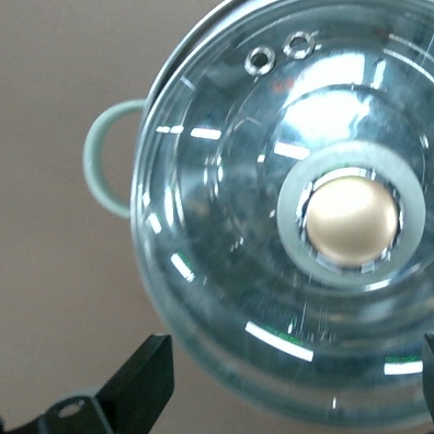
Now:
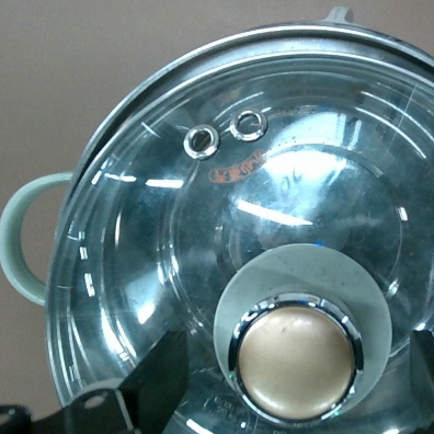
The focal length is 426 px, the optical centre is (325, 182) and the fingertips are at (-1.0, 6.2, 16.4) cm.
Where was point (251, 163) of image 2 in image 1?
[300, 80]
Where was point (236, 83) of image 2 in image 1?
[288, 13]
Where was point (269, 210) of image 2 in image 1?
[310, 130]
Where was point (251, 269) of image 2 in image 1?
[308, 160]
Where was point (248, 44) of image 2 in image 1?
out of view
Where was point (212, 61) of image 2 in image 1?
out of view
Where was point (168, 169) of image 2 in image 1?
[232, 83]
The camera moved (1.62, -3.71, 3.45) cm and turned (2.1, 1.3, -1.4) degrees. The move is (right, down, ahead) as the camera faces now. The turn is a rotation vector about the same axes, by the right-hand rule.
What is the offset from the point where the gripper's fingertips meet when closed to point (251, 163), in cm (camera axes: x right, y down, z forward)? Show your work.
In image 1: (300, 80)
Lens distortion: small
Corrected for the turn = (300, 80) rotated by (-2.1, -1.3, 1.4) degrees = (293, 96)
Disparity in y = 96 − 163 = -67 px
Pixels from centre = 96 − 182 = -86 px
Depth = (focal length × move down − pixels from centre × move ahead) / disparity = (426 × (-3.71) − (-86) × 3.45) / (-67) = (-1580.46 − (-296.7)) / (-67) = -1283.76 / (-67) = 19.2 cm
Right of the camera = (x − centre x) × depth / focal length = (251 − 325) × 19.2 / 426 = -3.3 cm
Down from the camera = (y − centre y) × depth / focal length = (163 − 182) × 19.2 / 426 = -0.9 cm
From the fingertips = (right, down, depth) − fingertips = (-3.3, -0.9, 19.2) − (-1.0, 6.2, 16.4) = (-2.3, -7.1, 2.8) cm
Between the fingers? no
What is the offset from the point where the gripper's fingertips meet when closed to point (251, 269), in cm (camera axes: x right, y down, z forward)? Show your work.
In image 1: (308, 160)
Lens distortion: small
Corrected for the turn = (308, 160) rotated by (-2.1, -1.3, 1.4) degrees = (299, 175)
Disparity in y = 175 − 269 = -94 px
Pixels from centre = 175 − 182 = -7 px
Depth = (focal length × move down − pixels from centre × move ahead) / disparity = (426 × (-3.71) − (-7) × 3.45) / (-94) = (-1580.46 − (-24.15)) / (-94) = -1556.31 / (-94) = 16.6 cm
Right of the camera = (x − centre x) × depth / focal length = (251 − 325) × 16.6 / 426 = -2.9 cm
Down from the camera = (y − centre y) × depth / focal length = (269 − 182) × 16.6 / 426 = 3.4 cm
From the fingertips = (right, down, depth) − fingertips = (-2.9, 3.4, 16.6) − (-1.0, 6.2, 16.4) = (-1.9, -2.8, 0.2) cm
Between the fingers? no
